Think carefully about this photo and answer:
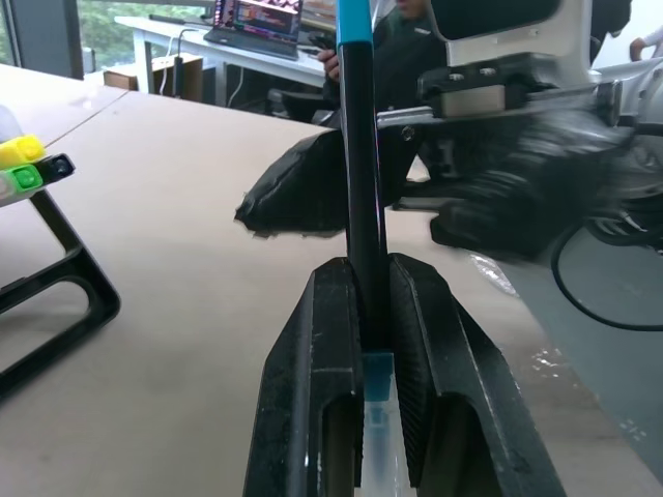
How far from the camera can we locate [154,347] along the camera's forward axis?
0.186 metres

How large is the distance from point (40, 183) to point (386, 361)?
0.472ft

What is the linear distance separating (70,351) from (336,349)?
159 millimetres

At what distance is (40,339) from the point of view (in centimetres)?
17.6

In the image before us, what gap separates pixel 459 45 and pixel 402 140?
0.117 feet

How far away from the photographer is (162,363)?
179 mm

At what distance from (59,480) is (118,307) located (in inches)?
3.09

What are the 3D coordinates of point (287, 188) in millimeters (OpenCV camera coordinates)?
(-12, -18, 115)

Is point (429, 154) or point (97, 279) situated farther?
point (97, 279)

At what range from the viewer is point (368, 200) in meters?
0.098

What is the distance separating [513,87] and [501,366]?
9.6 centimetres

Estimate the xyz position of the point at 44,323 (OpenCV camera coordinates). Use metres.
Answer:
(-0.128, 0.033, 0.182)

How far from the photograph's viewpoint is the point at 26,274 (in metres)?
0.204

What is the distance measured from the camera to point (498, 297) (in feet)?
0.971

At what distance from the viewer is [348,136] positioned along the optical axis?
10.3cm

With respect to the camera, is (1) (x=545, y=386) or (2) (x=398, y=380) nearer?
(2) (x=398, y=380)

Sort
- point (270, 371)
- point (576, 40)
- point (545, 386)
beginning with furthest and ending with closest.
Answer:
point (545, 386) > point (576, 40) > point (270, 371)

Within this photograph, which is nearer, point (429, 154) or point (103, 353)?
point (429, 154)

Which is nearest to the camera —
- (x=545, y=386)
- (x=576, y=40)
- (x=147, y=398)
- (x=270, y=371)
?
(x=270, y=371)

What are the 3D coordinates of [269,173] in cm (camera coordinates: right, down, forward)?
(-1.7, -2.3, 11.9)

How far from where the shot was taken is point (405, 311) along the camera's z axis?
76mm

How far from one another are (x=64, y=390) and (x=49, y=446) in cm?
2.4

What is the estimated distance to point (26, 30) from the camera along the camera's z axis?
3.356 feet
